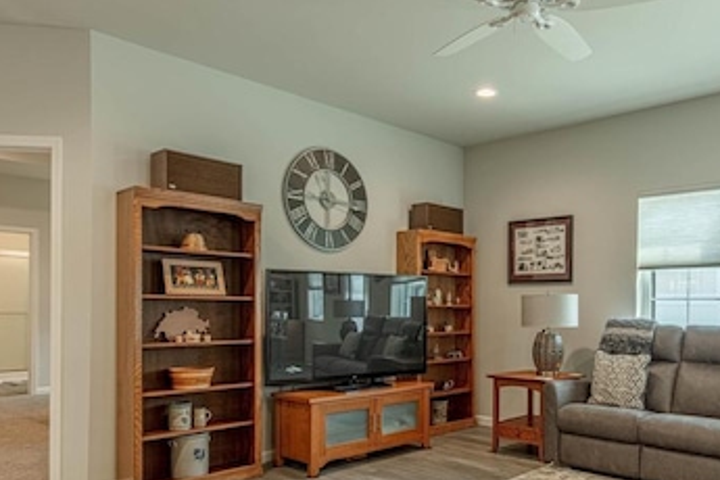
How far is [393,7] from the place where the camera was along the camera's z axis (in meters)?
3.44

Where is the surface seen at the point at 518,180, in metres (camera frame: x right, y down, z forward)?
(1.53, -0.56, 5.68)

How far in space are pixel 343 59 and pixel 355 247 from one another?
162 cm

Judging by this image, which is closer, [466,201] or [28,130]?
[28,130]

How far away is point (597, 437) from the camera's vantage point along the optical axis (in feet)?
12.6

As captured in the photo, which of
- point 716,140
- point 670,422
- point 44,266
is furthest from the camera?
point 44,266

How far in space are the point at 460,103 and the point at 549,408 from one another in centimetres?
248

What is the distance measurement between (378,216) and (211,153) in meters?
1.54

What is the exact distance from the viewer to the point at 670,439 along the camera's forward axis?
345 cm

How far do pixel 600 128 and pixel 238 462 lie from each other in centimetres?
395

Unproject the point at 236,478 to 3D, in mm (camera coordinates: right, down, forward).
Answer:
(-797, 1597, 4064)

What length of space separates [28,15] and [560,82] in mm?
3278

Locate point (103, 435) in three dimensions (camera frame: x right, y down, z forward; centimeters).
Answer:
(-153, 120, 389)

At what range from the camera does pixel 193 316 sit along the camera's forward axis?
169 inches

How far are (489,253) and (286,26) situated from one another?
118 inches

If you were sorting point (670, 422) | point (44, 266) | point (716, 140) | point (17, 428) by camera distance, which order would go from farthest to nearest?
point (44, 266), point (17, 428), point (716, 140), point (670, 422)

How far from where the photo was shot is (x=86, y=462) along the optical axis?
150 inches

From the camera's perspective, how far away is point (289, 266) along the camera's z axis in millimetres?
4832

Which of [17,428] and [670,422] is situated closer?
[670,422]

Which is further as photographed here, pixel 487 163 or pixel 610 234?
pixel 487 163

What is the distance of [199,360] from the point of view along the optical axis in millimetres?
4326

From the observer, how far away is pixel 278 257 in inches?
188

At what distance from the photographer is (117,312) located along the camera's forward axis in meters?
4.03
